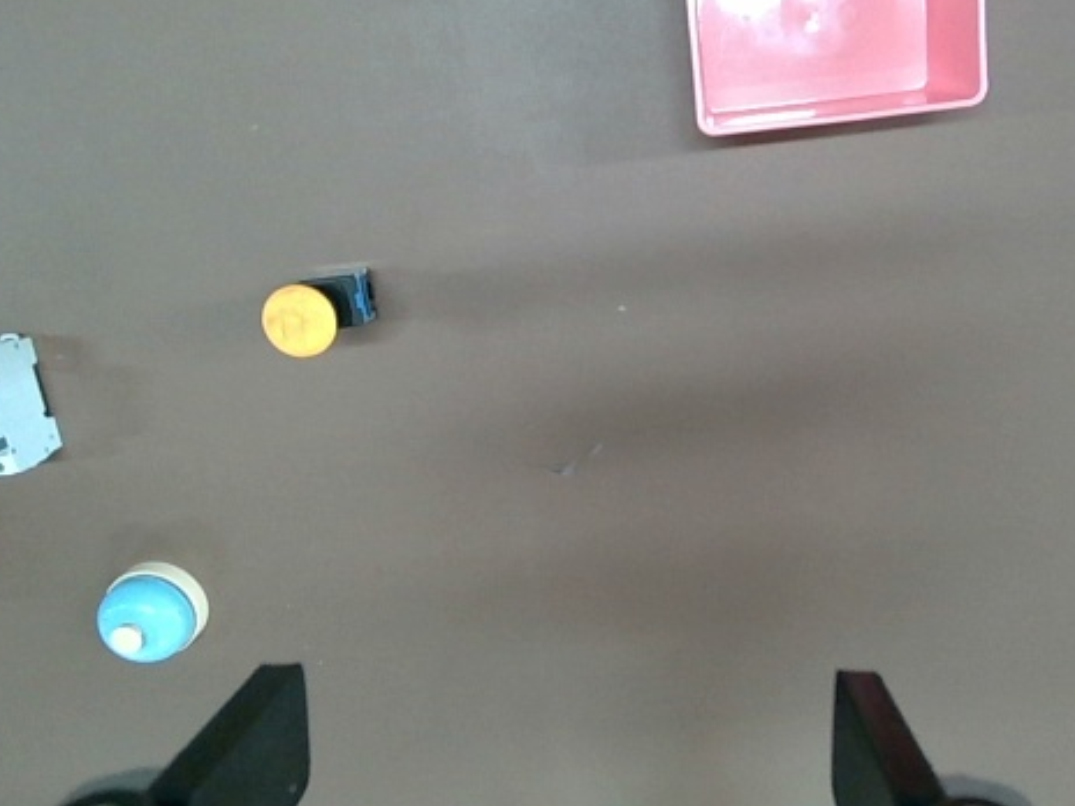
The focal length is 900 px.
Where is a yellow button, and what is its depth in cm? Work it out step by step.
Location: (300, 323)
Opposite edges: (272, 294), (325, 347)
Span in pixels = sqrt((325 - 272)^2 + (347 - 294)^2) = 75 px
Real span: about 3.8 cm
Distance from the camera = focal length * real span / span in pixels = 900 * 3.8 / 75 = 45.6 cm
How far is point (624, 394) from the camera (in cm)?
56.0
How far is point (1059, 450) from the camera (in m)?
0.569
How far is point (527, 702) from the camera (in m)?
0.624
